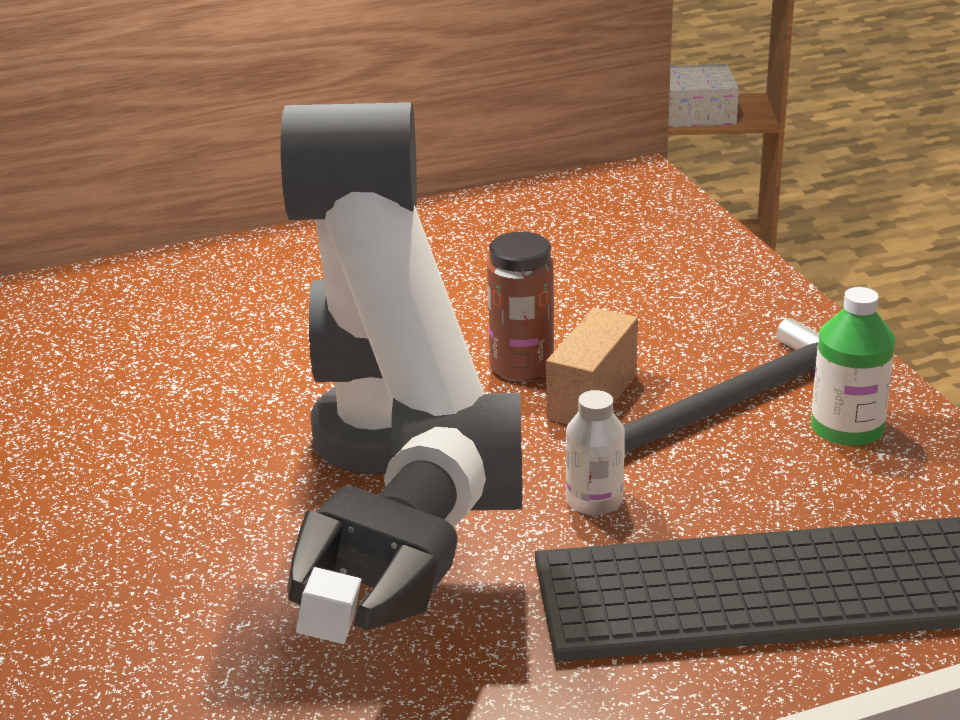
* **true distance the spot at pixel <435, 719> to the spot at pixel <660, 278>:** 73 centimeters.
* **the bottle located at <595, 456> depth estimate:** 145 centimeters.
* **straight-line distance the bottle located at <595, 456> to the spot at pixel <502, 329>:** 24 centimeters.
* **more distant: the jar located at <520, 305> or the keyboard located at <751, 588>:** The jar.
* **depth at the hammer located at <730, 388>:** 161 centimeters.
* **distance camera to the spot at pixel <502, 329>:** 164 centimeters.
